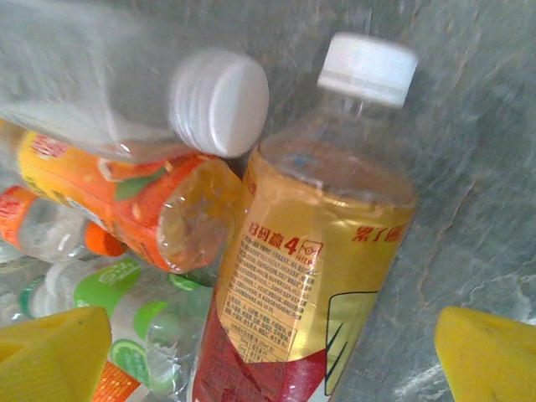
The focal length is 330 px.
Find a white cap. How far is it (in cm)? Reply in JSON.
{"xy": [367, 67], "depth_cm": 9.9}
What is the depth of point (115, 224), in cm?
15.8
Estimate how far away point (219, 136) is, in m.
0.12
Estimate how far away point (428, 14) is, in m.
0.13
